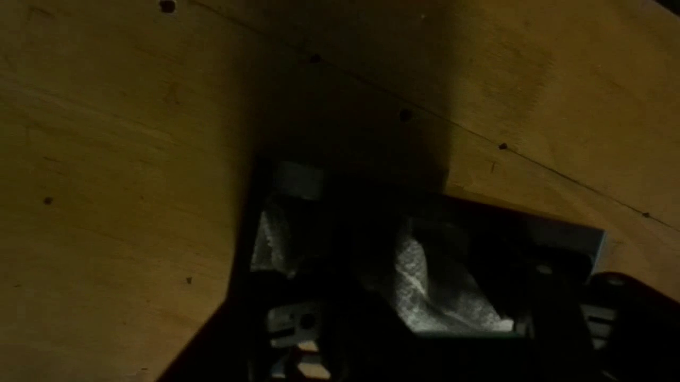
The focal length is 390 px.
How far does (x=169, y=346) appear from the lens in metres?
0.255

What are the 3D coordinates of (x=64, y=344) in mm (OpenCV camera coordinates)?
(-172, 94, 242)

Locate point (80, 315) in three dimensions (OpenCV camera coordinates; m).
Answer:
(-0.161, 0.076, 0.241)

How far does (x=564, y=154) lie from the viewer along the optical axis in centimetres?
29.1

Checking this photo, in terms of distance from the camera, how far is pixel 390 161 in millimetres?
265

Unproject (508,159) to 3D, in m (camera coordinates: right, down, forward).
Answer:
(0.121, -0.025, 0.283)

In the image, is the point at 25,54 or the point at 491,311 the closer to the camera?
the point at 491,311

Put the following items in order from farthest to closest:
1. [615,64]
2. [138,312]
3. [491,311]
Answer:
1. [615,64]
2. [138,312]
3. [491,311]

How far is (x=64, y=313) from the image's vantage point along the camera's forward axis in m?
0.239

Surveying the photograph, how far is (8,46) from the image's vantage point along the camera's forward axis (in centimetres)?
21.1

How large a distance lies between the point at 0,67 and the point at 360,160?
0.209 metres

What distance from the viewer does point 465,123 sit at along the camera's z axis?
0.891 feet

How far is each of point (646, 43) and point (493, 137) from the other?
0.454 ft

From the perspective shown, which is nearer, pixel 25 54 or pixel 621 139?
pixel 25 54

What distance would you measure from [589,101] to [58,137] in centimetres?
35.3

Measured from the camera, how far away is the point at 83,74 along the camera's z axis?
8.67 inches

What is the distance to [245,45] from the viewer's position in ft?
0.770

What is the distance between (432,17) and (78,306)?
28.8cm

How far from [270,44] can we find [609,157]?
0.867 feet

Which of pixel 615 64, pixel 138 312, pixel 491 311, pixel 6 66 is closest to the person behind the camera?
pixel 491 311

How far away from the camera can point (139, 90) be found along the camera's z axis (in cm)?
22.7
